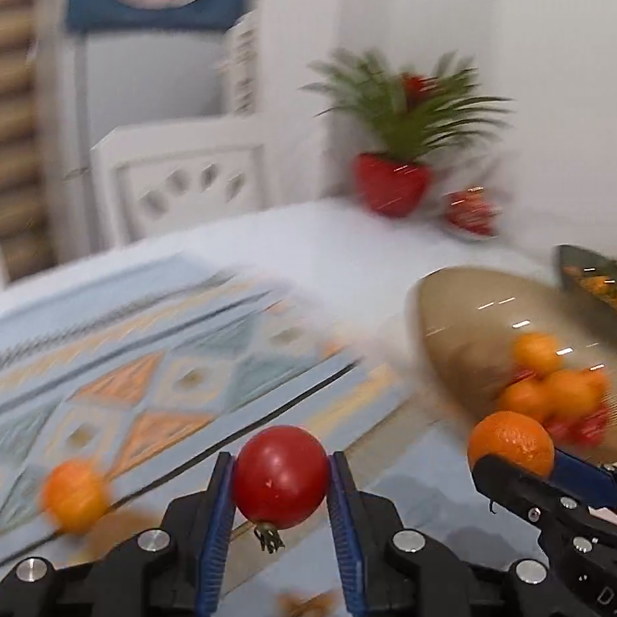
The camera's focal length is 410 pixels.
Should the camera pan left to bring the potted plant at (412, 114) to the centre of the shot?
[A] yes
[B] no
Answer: B
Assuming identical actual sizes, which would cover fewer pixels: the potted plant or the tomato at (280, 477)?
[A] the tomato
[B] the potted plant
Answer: B
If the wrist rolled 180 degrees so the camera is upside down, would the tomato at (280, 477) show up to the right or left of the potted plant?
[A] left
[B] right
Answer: B
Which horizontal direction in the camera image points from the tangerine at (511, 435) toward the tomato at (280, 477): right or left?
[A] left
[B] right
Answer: A
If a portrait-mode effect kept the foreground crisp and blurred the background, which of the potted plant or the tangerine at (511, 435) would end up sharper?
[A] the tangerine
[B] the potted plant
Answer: A
